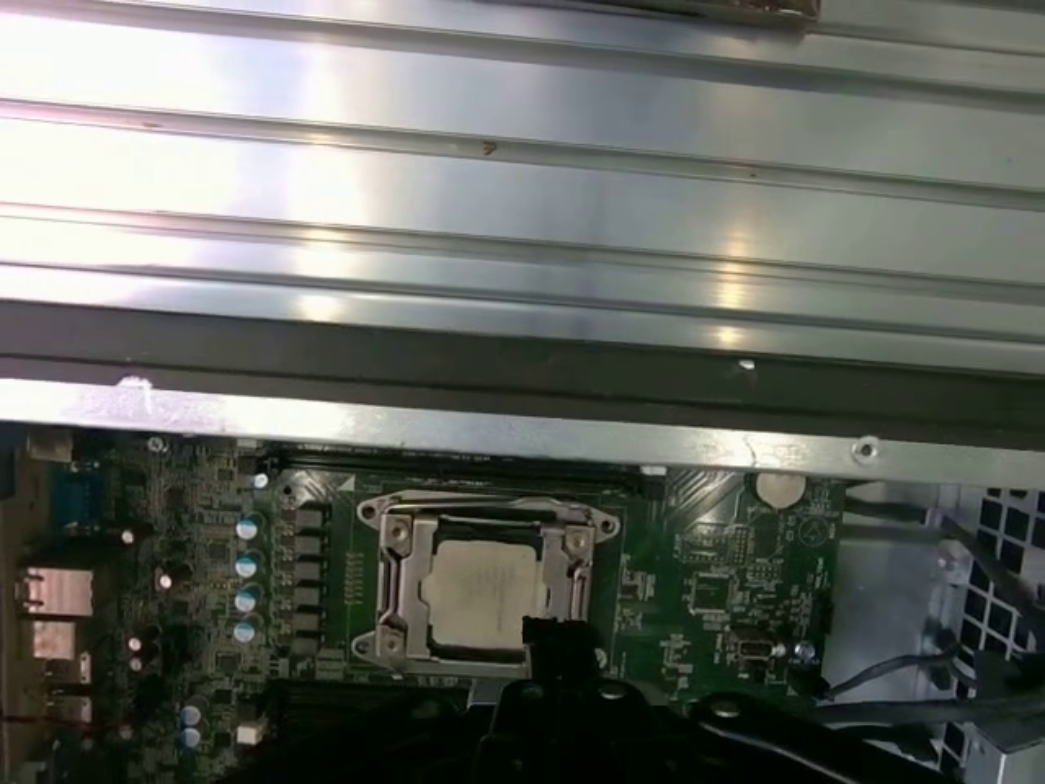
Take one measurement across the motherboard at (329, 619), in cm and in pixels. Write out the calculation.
Real size ≈ 30.7 cm
Opposite edges: (22, 601), (821, 649)
Size in pixels = √((821 − 22)² + (649 − 601)²) = 800 px
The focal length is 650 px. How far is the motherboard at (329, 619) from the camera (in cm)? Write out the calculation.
Distance from the camera = focal length × real size ÷ size in pixels = 650 × 30.7 ÷ 800 = 24.9 cm
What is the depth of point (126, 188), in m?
0.27
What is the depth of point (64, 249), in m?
0.27
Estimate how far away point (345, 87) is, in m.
0.26
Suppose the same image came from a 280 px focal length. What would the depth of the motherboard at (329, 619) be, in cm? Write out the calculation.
Distance from the camera = focal length × real size ÷ size in pixels = 280 × 30.7 ÷ 800 = 10.7 cm
